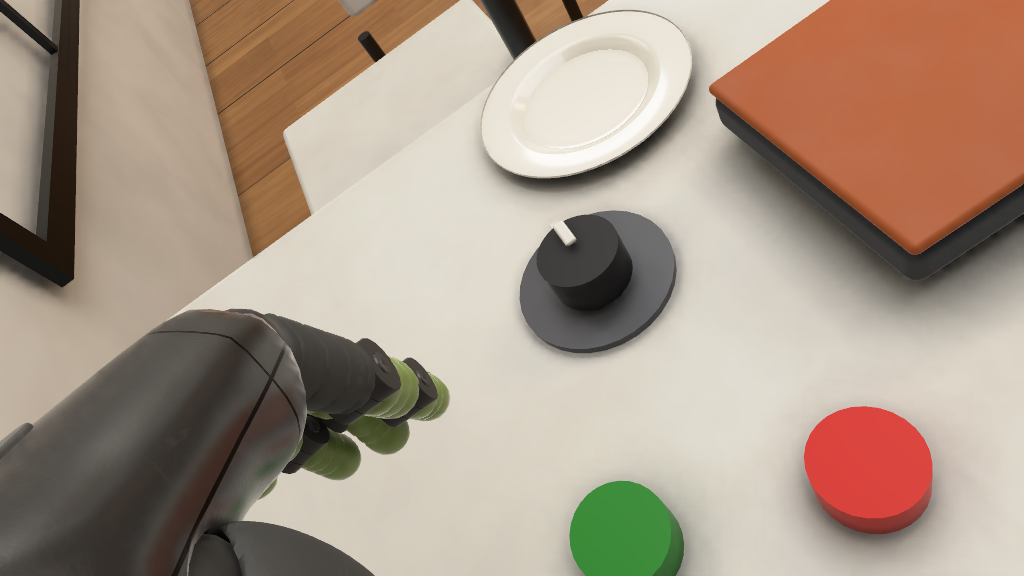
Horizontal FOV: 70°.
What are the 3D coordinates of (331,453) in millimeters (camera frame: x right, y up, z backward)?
(-53, -49, -215)

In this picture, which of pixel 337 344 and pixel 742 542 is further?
pixel 742 542

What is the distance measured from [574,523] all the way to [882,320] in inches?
7.88

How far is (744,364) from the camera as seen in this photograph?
0.419 meters

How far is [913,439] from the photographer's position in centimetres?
33.6

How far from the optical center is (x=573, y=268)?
0.461 metres

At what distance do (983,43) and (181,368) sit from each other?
44.8cm

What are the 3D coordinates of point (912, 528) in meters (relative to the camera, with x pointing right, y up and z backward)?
(0.187, -0.112, -0.340)

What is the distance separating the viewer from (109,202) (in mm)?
1489

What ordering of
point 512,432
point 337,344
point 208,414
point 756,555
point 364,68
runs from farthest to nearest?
point 364,68 > point 512,432 > point 756,555 > point 337,344 > point 208,414

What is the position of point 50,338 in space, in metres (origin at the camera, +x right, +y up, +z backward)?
(-0.682, -0.075, -1.078)

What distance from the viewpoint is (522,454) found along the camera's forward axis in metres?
0.450

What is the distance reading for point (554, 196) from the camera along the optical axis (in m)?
0.556

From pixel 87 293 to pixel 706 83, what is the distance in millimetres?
1109

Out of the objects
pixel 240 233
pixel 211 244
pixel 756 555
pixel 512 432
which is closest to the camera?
pixel 756 555

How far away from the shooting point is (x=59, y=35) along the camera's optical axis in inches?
65.41

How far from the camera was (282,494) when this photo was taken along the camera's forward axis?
20.35 inches

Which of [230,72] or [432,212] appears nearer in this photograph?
[432,212]

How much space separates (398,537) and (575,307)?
184mm

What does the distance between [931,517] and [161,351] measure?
1.148 ft

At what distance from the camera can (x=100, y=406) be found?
9.9cm

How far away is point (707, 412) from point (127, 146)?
172.1 centimetres

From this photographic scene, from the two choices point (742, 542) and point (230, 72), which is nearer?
point (742, 542)
